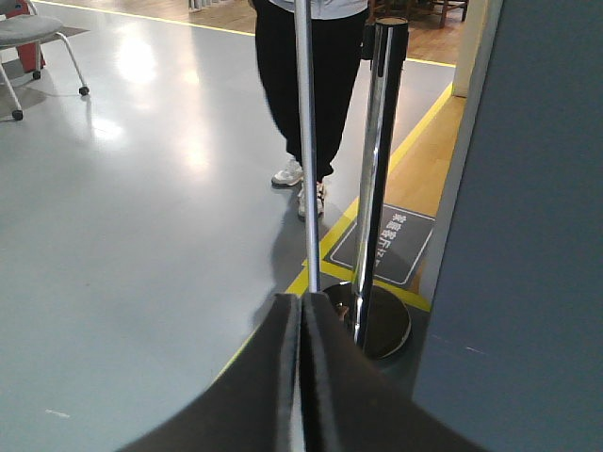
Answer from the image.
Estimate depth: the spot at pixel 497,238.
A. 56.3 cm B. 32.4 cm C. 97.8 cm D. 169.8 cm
A.
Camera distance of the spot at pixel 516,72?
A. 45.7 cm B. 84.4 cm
A.
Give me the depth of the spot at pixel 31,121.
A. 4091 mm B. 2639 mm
B.
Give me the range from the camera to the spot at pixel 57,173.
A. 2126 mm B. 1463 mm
A.
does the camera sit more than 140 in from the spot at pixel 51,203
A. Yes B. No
B.
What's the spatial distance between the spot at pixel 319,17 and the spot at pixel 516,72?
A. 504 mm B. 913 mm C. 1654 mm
B.
